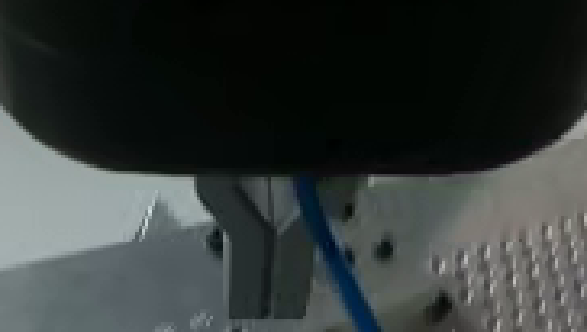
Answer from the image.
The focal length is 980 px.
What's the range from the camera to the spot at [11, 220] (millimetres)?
approximately 408 millimetres

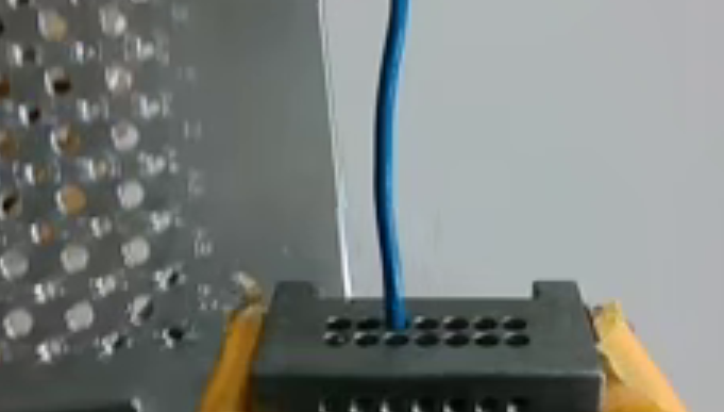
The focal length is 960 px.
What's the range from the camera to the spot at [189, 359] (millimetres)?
approximately 342 millimetres

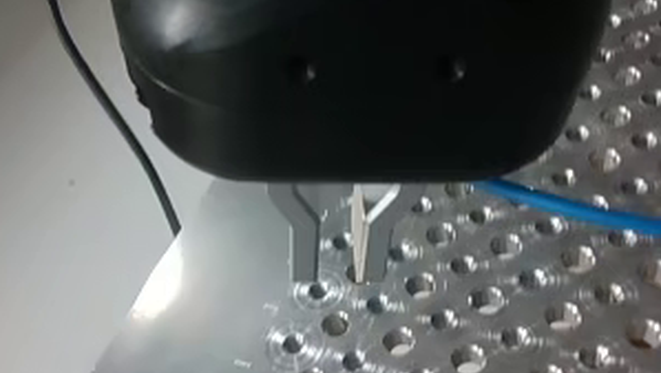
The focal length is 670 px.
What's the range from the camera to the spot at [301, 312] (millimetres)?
approximately 208 millimetres

